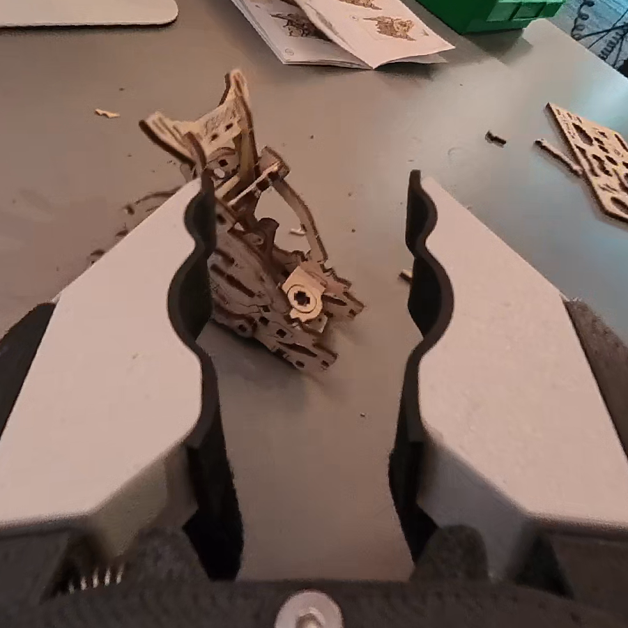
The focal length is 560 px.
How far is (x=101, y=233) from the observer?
22.5 cm

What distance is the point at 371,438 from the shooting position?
0.730ft

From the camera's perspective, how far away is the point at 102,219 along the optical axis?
9.03 inches

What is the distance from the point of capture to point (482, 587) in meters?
0.057

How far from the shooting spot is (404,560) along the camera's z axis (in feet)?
0.658

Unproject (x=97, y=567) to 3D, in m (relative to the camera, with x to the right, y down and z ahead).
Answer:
(-0.025, 0.028, 0.069)

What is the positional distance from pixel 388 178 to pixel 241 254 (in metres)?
0.172

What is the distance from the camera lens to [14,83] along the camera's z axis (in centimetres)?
25.3

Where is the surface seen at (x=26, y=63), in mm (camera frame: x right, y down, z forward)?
(-144, -127, 263)

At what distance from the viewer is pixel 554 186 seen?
1.402 feet

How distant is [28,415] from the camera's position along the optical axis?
0.248ft

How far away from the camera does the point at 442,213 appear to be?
0.369 feet

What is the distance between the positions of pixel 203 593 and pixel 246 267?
148 millimetres

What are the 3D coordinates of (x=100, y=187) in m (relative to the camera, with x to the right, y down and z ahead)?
(-0.093, -0.057, 0.238)
